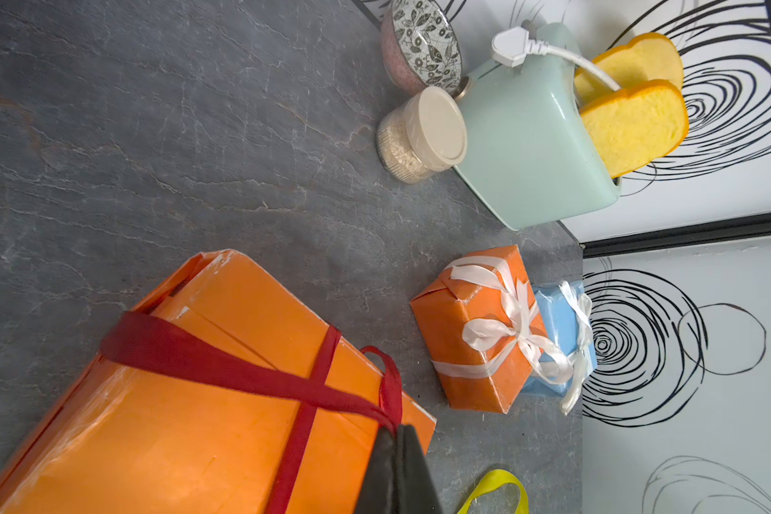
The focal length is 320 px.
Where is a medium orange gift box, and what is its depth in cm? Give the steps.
Position in the image: (475, 312)
Edges: (454, 261), (516, 397)
Size in pixels = sqrt((516 - 454)^2 + (397 - 261)^2) = 149 px
Real size: about 15.4 cm
Depth = focal length * real size / size in pixels = 320 * 15.4 / 149 = 33.1 cm
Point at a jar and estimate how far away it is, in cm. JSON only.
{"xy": [420, 133], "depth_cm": 31.9}
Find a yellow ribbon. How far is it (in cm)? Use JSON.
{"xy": [498, 477], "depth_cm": 42.9}
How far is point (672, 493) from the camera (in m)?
0.55
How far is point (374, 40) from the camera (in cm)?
39.4
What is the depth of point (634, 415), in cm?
62.8
